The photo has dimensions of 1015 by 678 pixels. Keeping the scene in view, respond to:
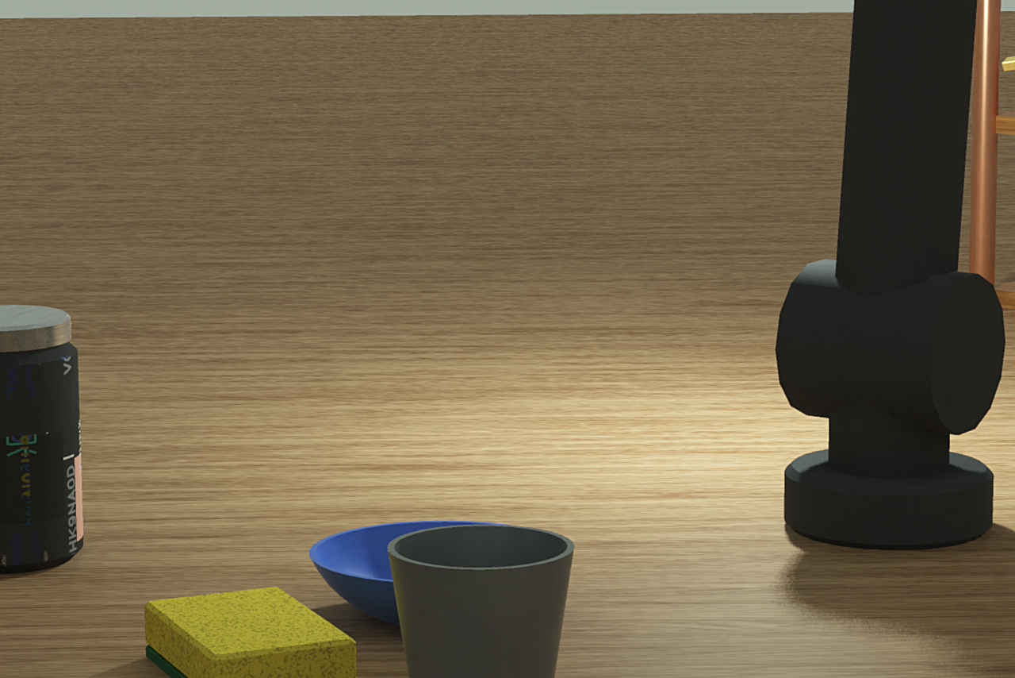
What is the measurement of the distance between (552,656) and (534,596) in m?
0.036

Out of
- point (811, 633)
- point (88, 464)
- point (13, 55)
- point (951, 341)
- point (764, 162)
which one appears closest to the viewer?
point (811, 633)

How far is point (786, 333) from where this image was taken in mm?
1661

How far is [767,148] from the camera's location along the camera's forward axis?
139.62 inches

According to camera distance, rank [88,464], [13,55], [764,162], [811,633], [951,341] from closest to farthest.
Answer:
[811,633], [951,341], [88,464], [764,162], [13,55]

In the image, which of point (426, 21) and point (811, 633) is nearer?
point (811, 633)

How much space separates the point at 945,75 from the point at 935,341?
0.475 feet

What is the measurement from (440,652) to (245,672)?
0.352 ft

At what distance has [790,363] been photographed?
1.661 m

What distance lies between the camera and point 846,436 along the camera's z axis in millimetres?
1659

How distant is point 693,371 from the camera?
7.077 feet

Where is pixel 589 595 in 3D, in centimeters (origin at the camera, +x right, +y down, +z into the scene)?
(4.2, 13.1, 154.7)

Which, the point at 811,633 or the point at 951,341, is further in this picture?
the point at 951,341

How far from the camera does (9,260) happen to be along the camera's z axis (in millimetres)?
2703

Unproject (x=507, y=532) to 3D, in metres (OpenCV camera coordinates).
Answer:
(0.000, 0.086, 1.345)

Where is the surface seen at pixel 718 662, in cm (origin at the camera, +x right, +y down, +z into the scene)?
(9.9, 15.2, 142.4)

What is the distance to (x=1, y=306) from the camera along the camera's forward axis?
5.362ft

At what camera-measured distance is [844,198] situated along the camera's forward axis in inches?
65.18

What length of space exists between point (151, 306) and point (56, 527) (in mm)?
862

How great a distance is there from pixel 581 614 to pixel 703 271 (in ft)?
3.709

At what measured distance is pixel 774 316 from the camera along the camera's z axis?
238.6 centimetres

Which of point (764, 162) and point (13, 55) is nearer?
point (764, 162)

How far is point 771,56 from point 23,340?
3364 millimetres
